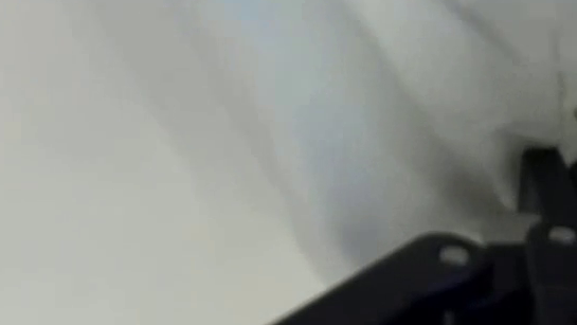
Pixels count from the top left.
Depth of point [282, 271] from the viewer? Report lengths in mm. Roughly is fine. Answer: I'd estimate 175 millimeters.
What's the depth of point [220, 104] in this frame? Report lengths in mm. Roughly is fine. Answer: Maybe 163 millimeters.
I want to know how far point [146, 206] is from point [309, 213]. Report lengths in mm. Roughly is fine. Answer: approx 34 millimeters
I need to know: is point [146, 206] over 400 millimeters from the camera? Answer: No
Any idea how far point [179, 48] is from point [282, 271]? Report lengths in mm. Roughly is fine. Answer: It comes to 53 millimeters.
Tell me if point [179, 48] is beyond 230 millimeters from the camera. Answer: No
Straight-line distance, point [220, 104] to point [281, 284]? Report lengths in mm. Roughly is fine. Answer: They're about 43 millimeters apart.
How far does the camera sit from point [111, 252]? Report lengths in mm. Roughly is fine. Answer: Roughly 175 millimeters.
